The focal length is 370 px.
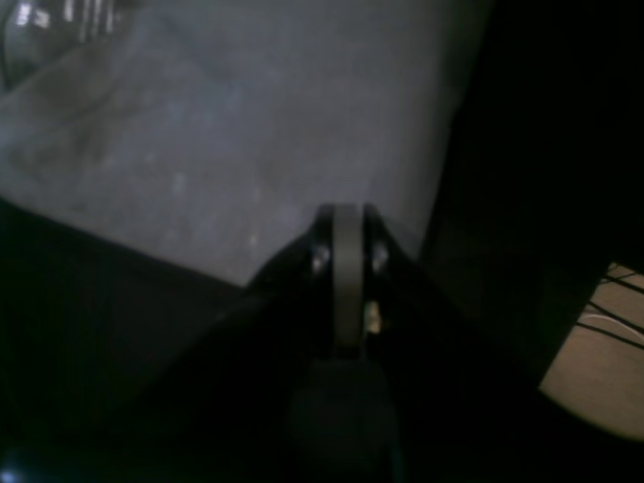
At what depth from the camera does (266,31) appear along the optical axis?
0.497 feet

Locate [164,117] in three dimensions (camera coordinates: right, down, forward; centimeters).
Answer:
(-7.1, -5.7, 17.1)

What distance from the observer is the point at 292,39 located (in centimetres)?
15.0

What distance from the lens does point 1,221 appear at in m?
0.212

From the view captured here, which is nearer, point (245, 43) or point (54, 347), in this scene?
point (245, 43)

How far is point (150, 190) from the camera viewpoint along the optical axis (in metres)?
0.182

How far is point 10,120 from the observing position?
0.188 meters

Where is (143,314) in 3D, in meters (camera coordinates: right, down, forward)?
(-0.096, 0.039, 0.203)

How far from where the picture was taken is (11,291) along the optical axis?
22.0 cm

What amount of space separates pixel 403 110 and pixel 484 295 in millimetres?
90

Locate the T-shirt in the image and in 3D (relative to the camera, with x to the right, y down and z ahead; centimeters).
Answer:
[210, 127], at (-5.0, -5.1, 16.8)

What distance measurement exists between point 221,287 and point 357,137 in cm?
10.1

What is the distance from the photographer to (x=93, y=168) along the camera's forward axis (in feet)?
0.602

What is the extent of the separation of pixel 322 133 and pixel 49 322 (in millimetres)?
191

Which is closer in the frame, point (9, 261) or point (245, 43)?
point (245, 43)

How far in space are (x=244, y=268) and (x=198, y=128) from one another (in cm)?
6.8

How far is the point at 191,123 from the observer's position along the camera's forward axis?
0.555ft
